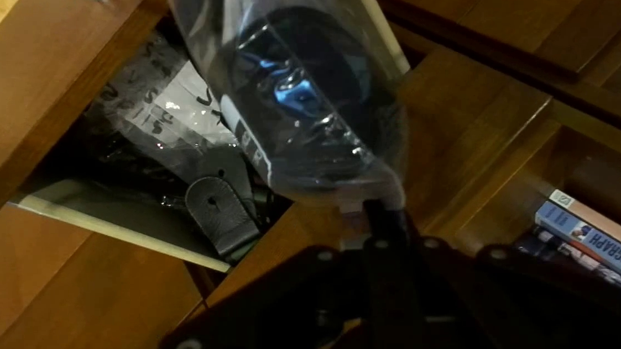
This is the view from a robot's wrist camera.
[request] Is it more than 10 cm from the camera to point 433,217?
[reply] Yes.
